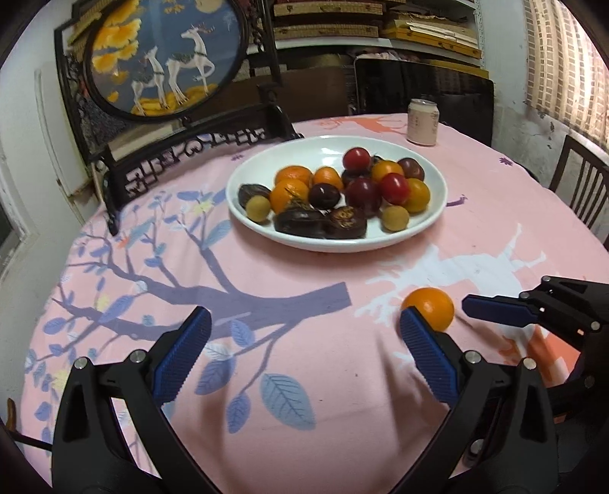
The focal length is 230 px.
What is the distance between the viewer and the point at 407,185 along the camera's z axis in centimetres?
20.0

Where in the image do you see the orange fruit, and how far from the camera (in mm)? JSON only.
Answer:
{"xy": [430, 308], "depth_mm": 129}

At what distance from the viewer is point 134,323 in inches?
6.51

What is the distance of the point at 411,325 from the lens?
97mm

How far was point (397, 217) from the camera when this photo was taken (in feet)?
0.642

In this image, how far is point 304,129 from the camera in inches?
19.86

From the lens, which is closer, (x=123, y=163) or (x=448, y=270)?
(x=448, y=270)

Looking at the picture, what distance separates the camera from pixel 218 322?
0.541 ft

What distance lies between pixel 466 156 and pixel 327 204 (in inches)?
13.62

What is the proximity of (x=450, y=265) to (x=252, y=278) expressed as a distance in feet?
0.581

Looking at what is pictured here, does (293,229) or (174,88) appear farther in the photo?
(174,88)

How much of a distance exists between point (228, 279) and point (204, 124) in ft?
1.038

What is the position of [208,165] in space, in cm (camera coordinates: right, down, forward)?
(-18.2, -14.3, 40.4)

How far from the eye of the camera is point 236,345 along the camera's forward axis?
0.492 ft

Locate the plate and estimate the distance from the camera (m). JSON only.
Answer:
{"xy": [335, 244], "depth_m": 0.167}

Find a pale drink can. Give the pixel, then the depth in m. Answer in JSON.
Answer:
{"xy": [423, 122], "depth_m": 0.363}

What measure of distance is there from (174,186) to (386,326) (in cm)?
38.1

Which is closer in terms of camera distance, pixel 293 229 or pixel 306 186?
pixel 293 229

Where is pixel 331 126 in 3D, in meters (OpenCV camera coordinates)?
(0.063, -0.270, 0.503)

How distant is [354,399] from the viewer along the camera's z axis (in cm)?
11.6
